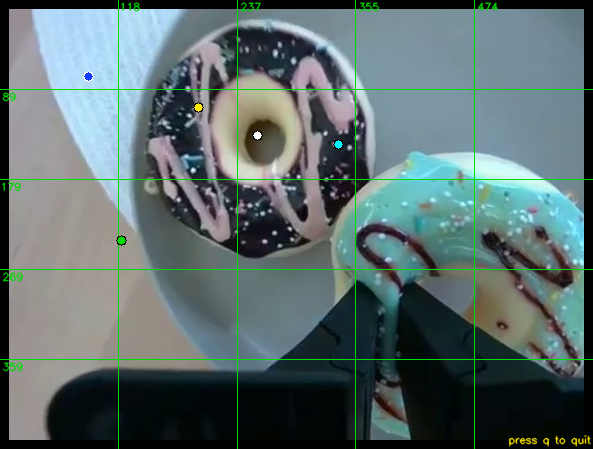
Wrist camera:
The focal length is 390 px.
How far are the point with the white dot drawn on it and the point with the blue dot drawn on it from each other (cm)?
8.2
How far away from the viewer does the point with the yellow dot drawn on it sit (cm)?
13.1
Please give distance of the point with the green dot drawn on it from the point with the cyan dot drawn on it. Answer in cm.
10.4
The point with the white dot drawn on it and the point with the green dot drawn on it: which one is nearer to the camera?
point with the white dot drawn on it
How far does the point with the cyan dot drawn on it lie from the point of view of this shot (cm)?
12.4
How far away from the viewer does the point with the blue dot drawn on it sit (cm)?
17.0
